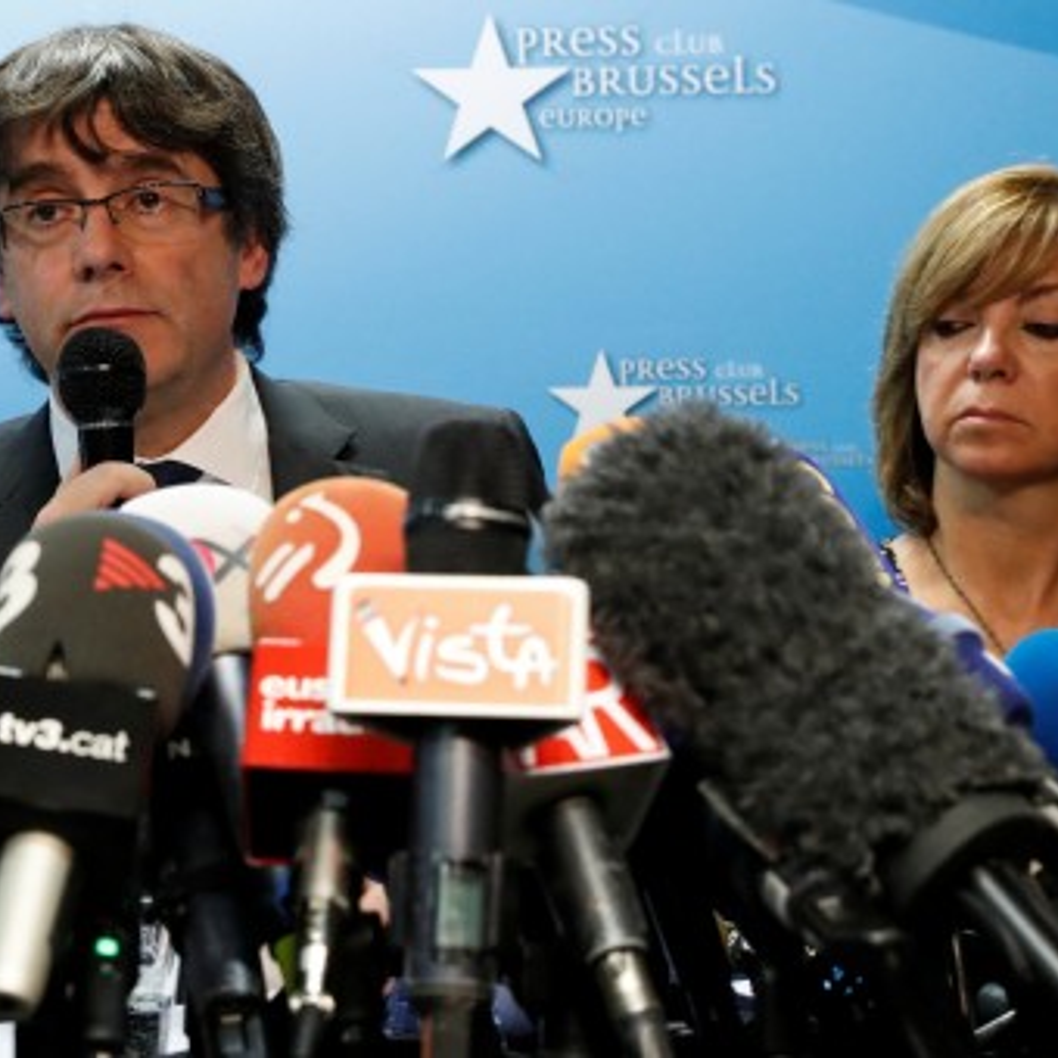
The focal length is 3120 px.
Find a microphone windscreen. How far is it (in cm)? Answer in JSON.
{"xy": [776, 642], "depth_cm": 110.1}
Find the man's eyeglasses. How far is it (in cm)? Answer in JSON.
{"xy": [122, 213], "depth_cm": 185.5}
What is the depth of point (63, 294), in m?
1.840
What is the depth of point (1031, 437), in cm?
199.4
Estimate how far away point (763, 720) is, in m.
1.093
